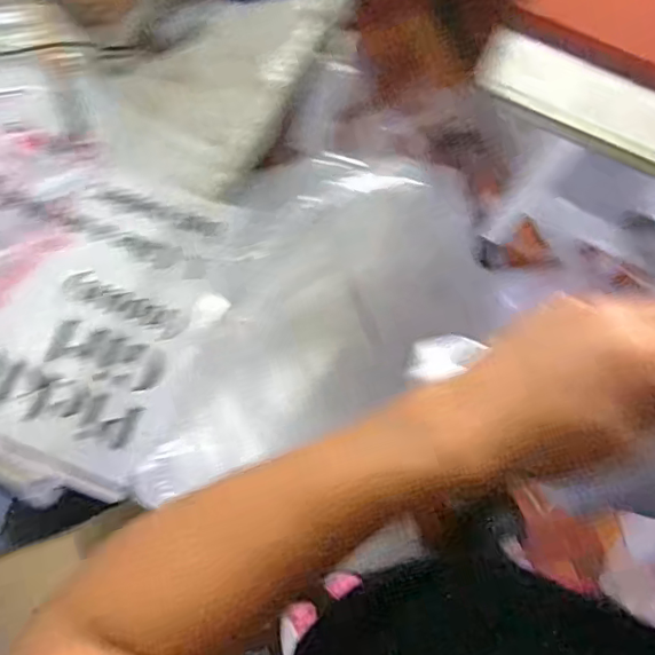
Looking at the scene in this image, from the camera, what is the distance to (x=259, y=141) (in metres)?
0.663

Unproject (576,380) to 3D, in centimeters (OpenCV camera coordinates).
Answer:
(10.2, 2.2, 26.2)

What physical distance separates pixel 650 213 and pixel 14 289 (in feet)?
3.140

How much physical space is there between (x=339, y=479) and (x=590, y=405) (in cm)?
11.2

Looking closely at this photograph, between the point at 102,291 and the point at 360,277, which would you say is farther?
the point at 360,277

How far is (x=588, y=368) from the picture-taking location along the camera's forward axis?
0.262 metres

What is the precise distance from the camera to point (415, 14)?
1458 mm

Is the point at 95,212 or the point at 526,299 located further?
the point at 526,299

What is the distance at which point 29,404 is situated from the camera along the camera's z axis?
1.943ft

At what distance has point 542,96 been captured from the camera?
0.529 m

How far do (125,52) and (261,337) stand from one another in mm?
340

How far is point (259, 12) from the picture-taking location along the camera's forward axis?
2.192 ft

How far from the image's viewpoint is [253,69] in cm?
65.9

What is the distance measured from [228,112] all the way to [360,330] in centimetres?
34.5

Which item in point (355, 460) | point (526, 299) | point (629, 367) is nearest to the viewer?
point (629, 367)

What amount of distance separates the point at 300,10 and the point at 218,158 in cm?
18.9

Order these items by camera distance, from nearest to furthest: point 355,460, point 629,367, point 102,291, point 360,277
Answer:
1. point 629,367
2. point 355,460
3. point 102,291
4. point 360,277

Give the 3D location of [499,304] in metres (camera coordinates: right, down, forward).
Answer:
(0.363, -0.050, 1.345)

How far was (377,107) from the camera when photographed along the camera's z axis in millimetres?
1441

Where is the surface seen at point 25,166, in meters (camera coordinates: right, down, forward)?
(-0.309, -0.165, 0.643)

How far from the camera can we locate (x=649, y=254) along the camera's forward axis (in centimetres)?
112.4

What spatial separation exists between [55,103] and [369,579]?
0.576 meters

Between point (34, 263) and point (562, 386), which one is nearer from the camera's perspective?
point (562, 386)
